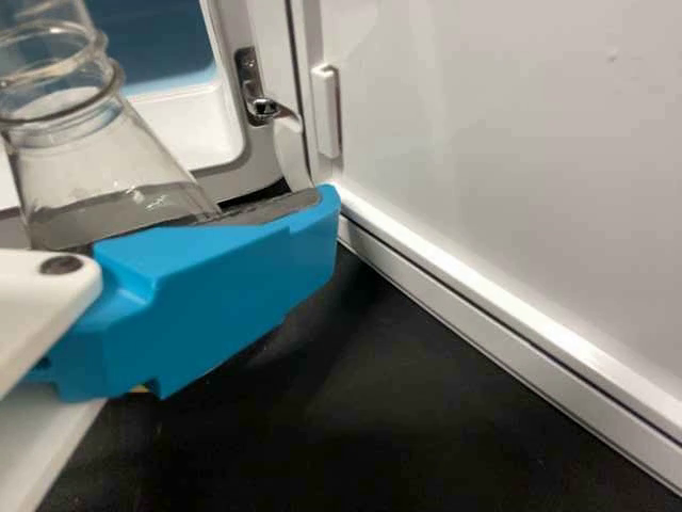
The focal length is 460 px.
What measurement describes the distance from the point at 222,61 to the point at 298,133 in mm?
45

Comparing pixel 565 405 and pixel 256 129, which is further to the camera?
pixel 256 129

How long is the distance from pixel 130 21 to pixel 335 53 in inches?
9.28

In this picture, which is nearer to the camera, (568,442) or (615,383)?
(615,383)

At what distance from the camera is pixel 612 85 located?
0.332ft

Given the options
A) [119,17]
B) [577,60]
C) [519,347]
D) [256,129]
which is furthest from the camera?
[119,17]

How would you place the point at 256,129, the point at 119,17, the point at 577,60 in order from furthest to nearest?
the point at 119,17 > the point at 256,129 > the point at 577,60

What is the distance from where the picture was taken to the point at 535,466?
0.519ft

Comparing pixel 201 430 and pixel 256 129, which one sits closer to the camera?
pixel 201 430

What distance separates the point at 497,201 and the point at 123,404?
0.524ft

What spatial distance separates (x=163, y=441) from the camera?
0.173 meters

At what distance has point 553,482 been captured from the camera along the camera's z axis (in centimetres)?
15.4

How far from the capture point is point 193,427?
0.578ft

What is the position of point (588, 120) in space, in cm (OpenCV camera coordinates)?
(5.7, -3.1, 10.9)

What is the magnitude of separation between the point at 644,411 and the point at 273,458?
0.117m

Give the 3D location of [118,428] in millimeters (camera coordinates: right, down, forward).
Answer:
(-85, 66, 178)

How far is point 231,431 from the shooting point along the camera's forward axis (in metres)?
0.174

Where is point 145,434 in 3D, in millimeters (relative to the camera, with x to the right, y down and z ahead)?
(-74, 68, 176)

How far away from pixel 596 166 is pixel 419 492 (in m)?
0.114

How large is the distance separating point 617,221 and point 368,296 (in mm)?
116

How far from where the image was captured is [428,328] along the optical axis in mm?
199

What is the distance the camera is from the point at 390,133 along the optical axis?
0.533 ft

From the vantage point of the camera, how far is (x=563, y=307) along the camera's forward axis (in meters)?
0.141
